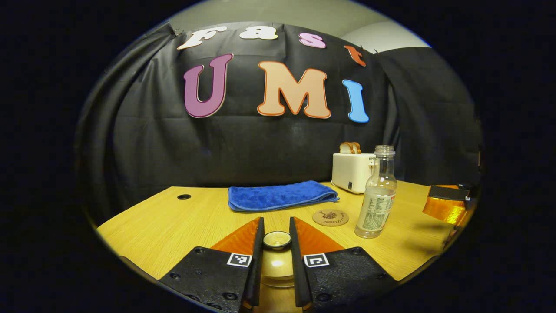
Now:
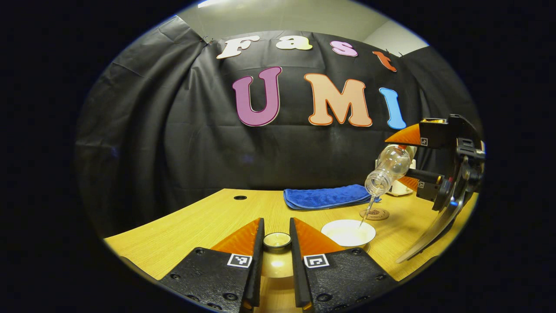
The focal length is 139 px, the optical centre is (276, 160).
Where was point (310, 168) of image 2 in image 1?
[258, 163]
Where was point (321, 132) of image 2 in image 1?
[272, 124]
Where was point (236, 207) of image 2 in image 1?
[177, 207]
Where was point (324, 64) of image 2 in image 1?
[285, 53]
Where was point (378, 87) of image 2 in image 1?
[341, 79]
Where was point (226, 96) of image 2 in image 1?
[176, 86]
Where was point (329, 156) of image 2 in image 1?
[279, 149]
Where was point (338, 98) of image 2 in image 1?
[294, 87]
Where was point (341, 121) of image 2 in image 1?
[295, 111]
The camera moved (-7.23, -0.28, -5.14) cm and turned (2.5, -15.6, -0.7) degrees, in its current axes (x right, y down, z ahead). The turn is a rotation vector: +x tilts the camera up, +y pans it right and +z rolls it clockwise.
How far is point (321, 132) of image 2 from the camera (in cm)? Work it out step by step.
Match in image 1: (272, 124)
Lens distortion: too large to triangulate
Estimated depth ≈ 59.2 cm
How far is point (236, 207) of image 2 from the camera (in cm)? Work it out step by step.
Match in image 1: (177, 207)
Lens distortion: too large to triangulate
Estimated depth ≈ 43.7 cm
